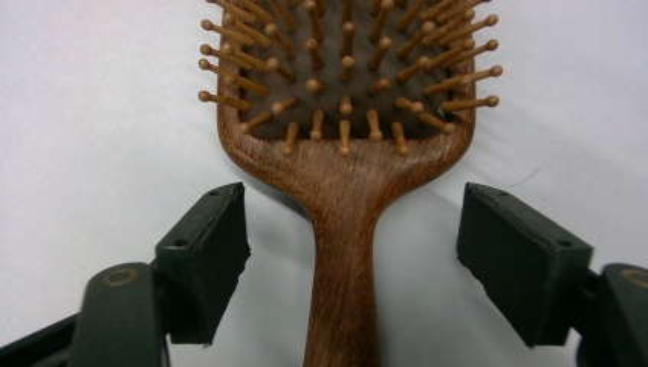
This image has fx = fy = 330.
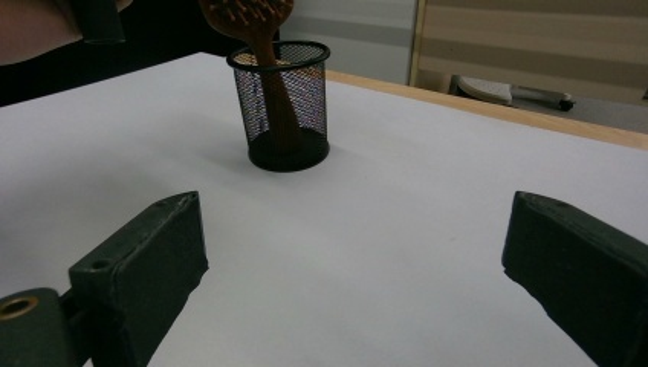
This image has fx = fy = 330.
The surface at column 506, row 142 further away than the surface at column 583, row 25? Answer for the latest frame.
No
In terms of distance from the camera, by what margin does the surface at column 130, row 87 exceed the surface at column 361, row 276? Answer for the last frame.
Depth difference is 12 inches.
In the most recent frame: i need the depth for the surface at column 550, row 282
Roughly 3 inches from the viewpoint.
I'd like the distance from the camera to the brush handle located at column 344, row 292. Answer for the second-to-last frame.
Its depth is about 4 inches.
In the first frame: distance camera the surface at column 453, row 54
Around 3 inches.
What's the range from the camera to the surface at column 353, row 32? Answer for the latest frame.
That's 61 inches.
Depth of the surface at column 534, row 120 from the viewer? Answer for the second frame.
That's 16 inches.
